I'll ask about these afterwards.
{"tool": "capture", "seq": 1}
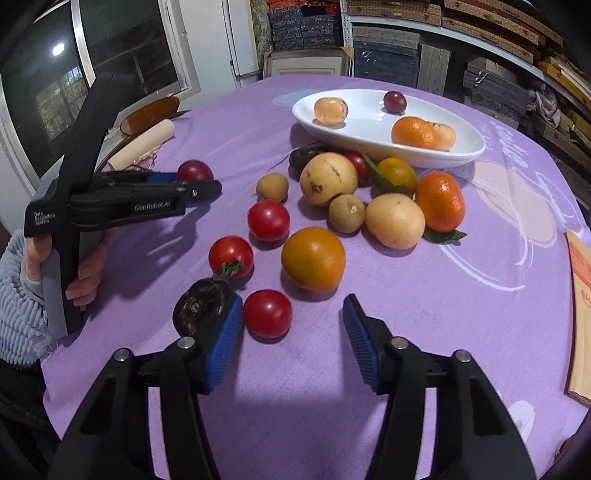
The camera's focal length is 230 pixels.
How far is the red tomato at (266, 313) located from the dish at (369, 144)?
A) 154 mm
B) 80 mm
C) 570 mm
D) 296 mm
A) 154 mm
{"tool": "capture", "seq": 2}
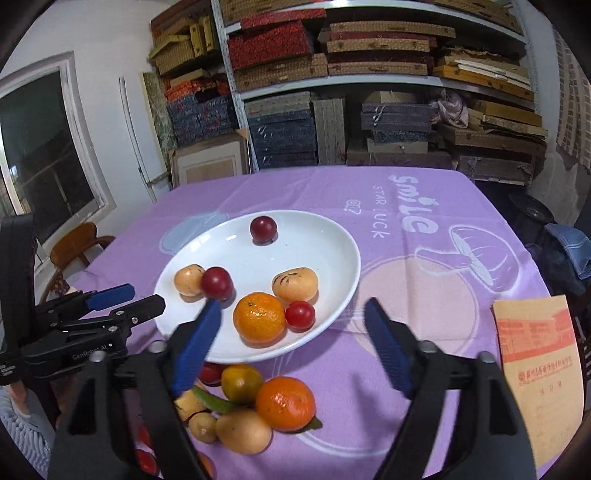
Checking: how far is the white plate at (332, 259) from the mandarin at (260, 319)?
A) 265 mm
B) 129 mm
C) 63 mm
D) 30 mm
B) 129 mm
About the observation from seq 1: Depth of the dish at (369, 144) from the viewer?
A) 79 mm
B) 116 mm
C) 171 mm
C) 171 mm
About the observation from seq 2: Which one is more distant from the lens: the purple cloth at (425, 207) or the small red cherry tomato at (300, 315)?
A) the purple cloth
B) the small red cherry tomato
A) the purple cloth
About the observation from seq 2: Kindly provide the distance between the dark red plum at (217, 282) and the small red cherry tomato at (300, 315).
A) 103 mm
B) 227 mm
A) 103 mm
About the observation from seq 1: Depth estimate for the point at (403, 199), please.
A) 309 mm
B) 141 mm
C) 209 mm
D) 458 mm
B) 141 mm
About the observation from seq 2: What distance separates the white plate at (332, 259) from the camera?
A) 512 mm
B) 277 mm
B) 277 mm
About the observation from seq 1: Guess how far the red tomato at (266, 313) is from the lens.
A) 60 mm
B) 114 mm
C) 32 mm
B) 114 mm
